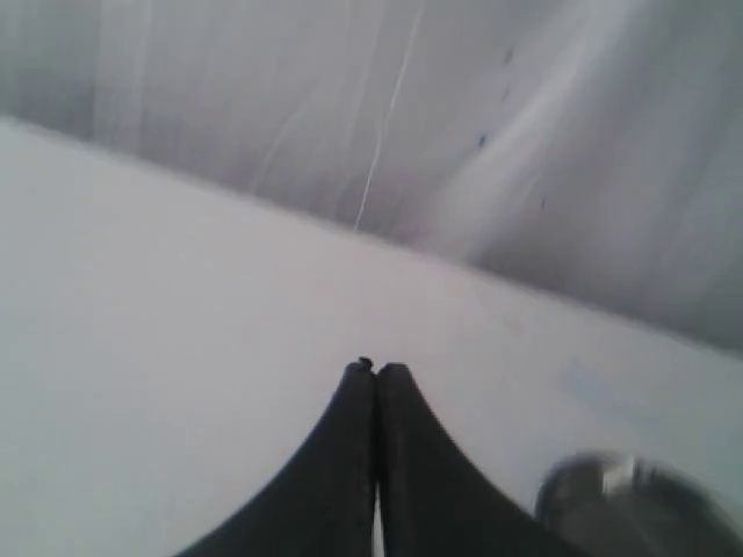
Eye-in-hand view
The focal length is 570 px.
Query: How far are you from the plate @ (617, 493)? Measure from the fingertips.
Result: The distance from the fingertips to the plate @ (617, 493) is 0.44 m.
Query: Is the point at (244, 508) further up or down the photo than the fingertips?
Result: The point at (244, 508) is further down in the photo.
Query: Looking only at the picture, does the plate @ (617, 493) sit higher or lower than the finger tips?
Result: In the picture, the plate @ (617, 493) appears lower than the finger tips.
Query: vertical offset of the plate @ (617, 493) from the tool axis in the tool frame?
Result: The TCP, moving up or down in the tool frame to center on the plate @ (617, 493), needs to go 0.28 m down.
